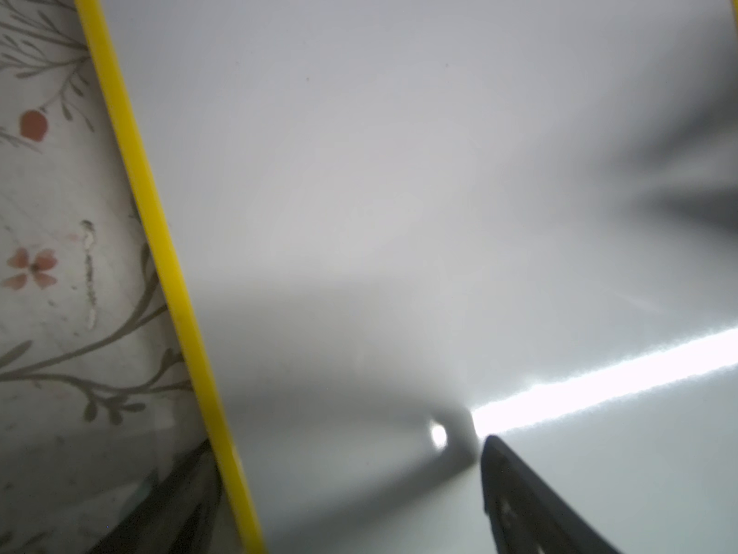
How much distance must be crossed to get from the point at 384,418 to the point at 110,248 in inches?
3.85

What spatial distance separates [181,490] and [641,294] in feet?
0.470

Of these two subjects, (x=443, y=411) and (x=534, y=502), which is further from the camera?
(x=443, y=411)

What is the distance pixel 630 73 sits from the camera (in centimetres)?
10.2

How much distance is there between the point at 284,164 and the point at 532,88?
0.080m

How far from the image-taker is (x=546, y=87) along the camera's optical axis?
0.330 feet

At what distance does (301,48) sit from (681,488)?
7.04 inches

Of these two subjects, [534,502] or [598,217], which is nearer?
[534,502]

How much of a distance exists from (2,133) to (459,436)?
156 millimetres

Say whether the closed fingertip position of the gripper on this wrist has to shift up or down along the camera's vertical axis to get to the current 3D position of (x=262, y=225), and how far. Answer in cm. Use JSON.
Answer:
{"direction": "up", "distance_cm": 6.5}

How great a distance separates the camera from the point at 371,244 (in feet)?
0.310

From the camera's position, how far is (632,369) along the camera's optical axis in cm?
10.6

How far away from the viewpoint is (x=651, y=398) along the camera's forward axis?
0.351 ft

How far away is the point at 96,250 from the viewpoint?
8.3 cm

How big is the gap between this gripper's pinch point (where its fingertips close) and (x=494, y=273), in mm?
69

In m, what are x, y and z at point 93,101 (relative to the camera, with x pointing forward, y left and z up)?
(0.088, 0.083, 0.050)

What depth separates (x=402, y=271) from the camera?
97mm

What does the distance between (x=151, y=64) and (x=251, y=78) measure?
0.033 m

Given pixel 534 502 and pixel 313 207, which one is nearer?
pixel 534 502

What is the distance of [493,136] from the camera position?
0.099 m

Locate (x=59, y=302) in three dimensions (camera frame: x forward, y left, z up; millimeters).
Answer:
(77, 82, -6)

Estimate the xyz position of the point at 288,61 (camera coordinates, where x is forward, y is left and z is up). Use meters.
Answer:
(0.091, 0.024, 0.060)

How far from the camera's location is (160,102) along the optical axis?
3.60 inches

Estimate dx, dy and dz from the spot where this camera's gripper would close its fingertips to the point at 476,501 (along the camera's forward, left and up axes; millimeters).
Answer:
(14, -43, -22)

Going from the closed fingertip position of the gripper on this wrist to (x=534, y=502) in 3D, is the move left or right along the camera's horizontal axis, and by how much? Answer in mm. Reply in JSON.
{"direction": "right", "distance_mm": 43}
